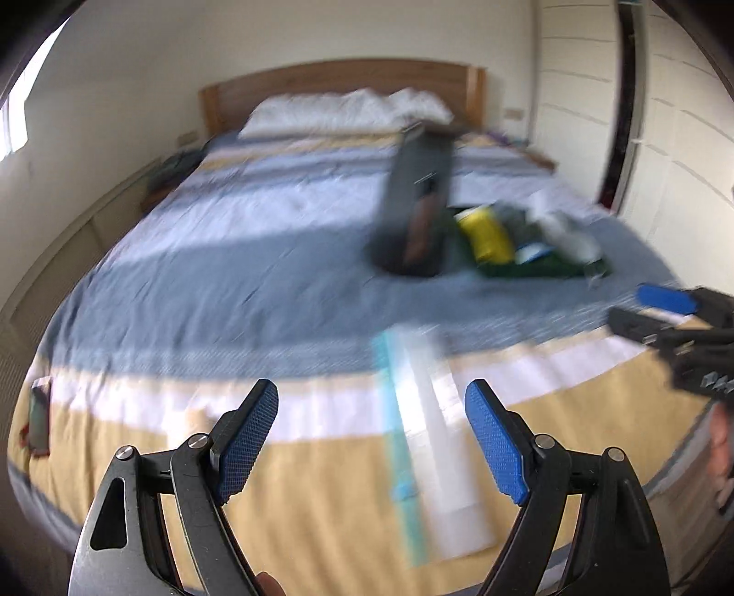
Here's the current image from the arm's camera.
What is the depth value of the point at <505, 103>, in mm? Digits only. 1471
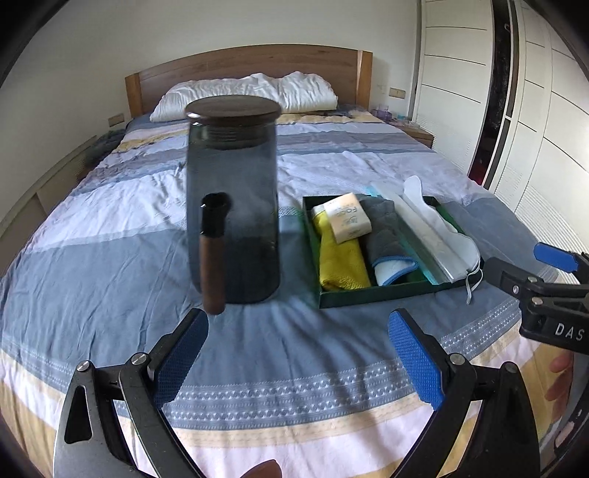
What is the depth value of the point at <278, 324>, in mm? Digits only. 263
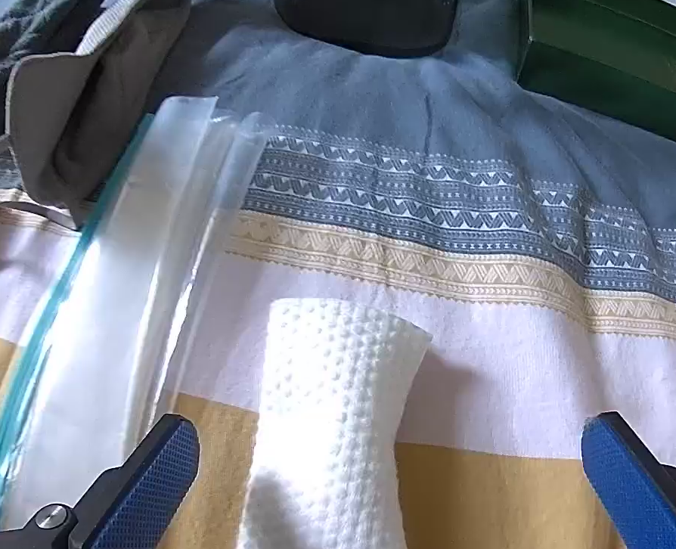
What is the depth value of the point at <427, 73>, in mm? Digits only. 267
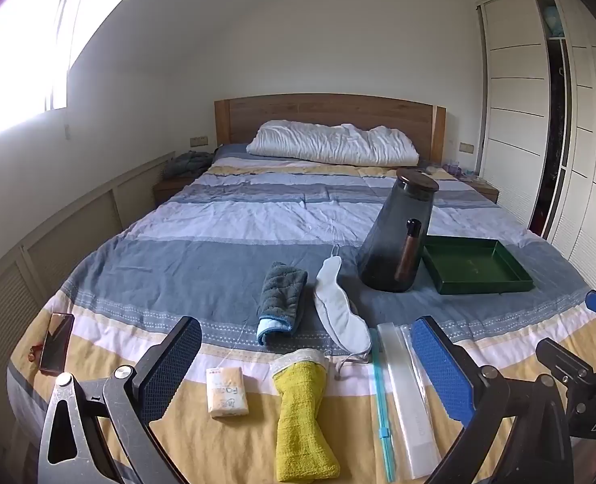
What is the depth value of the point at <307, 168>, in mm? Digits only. 1422
